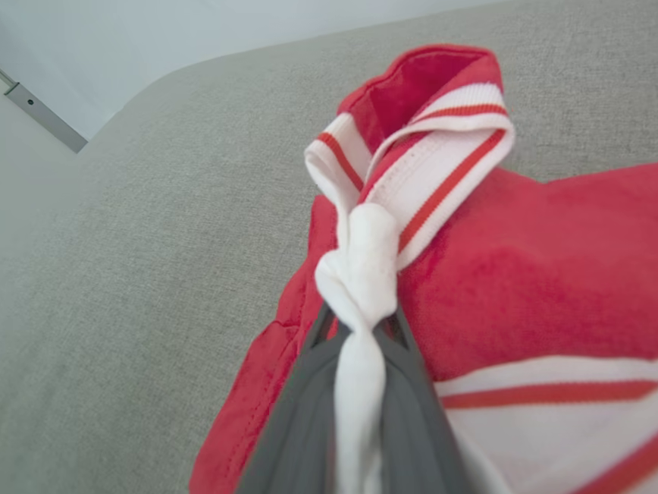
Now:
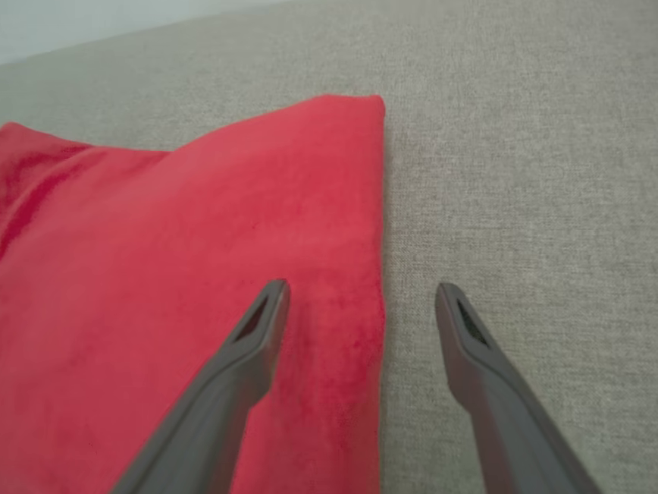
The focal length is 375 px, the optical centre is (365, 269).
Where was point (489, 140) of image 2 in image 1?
out of view
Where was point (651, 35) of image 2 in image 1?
out of view
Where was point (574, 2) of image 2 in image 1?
out of view
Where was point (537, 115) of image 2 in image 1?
out of view
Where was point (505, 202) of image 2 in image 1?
out of view
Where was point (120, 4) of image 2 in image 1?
out of view
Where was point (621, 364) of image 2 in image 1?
out of view
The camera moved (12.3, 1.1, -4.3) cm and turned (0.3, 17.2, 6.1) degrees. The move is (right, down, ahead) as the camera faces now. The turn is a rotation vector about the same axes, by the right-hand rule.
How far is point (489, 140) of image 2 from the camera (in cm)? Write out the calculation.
Same point in image 1: out of view, so can't triangulate
Estimated depth: about 17.7 cm
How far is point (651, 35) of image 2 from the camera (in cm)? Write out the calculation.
Same point in image 1: out of view, so can't triangulate
Estimated depth: about 19.0 cm
